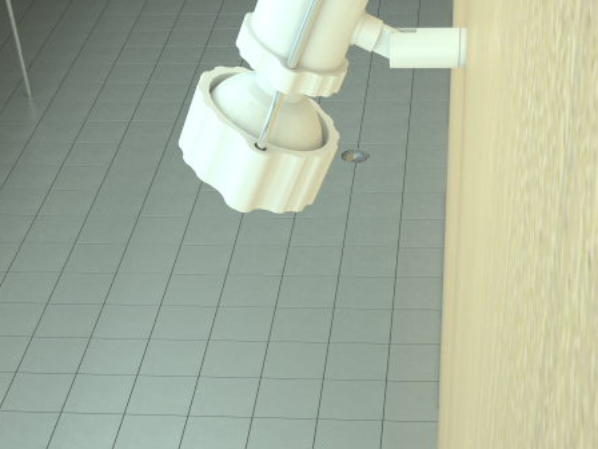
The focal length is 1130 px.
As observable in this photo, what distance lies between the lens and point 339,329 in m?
6.23

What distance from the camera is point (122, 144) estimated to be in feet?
27.1

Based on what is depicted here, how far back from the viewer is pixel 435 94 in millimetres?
8700

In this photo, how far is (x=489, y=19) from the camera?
387 mm

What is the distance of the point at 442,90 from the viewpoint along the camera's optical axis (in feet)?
28.7

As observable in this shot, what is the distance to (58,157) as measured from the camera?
8154 millimetres

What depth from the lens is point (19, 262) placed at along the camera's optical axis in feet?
23.0

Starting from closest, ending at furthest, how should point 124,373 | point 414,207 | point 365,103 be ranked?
point 124,373, point 414,207, point 365,103

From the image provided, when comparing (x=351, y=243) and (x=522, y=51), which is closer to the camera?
(x=522, y=51)

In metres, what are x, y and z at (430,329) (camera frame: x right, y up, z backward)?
(0.70, -0.54, -6.19)

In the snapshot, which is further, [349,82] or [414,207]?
[349,82]

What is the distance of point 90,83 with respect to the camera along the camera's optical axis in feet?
30.0

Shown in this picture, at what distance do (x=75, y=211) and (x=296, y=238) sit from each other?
1.45m

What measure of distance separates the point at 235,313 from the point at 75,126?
2.68 metres

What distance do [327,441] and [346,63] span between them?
4.62 m

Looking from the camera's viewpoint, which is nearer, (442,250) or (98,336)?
(98,336)

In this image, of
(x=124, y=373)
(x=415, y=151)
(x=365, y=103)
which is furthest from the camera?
(x=365, y=103)

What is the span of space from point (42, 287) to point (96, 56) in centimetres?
323

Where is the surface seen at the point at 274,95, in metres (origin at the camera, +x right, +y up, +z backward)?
(-0.02, 0.09, -0.92)

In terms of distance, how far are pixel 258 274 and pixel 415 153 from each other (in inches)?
67.5

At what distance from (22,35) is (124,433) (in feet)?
17.2

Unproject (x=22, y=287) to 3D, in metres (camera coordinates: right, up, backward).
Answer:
(-1.58, -0.36, -6.76)

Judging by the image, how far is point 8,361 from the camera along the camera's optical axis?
6134 mm
